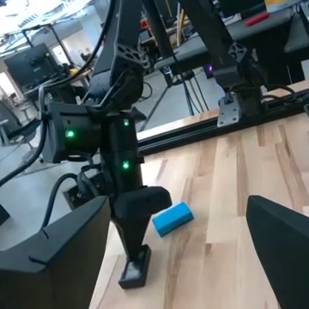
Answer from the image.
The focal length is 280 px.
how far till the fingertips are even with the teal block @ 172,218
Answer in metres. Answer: 0.284m.
